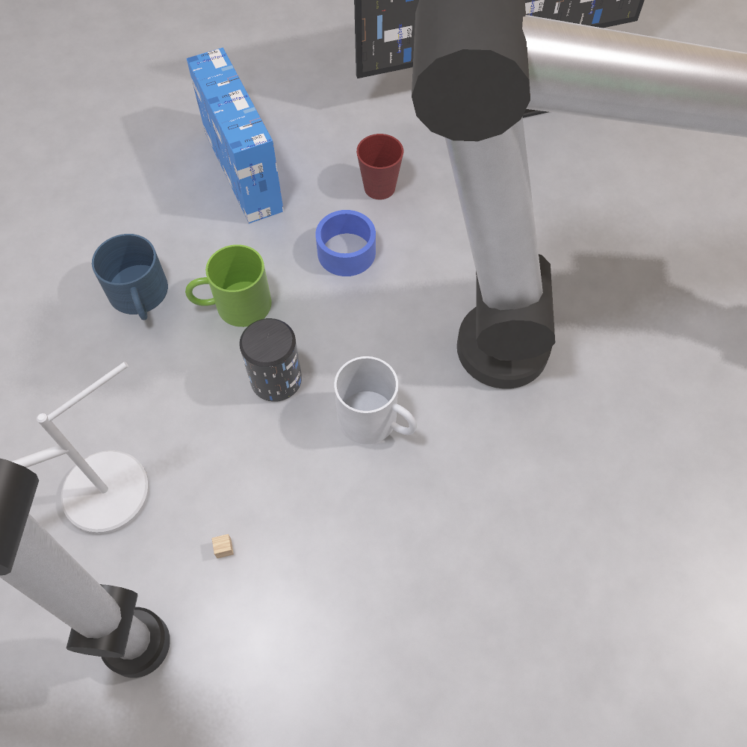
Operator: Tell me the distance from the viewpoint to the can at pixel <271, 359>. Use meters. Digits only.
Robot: 1.018
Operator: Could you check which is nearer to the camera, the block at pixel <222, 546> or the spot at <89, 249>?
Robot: block at pixel <222, 546>
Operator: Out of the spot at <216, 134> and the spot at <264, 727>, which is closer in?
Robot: spot at <264, 727>
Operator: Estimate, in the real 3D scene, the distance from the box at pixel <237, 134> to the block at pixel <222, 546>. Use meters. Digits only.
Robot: 0.585
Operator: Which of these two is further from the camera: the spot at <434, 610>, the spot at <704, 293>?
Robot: spot at <704, 293>
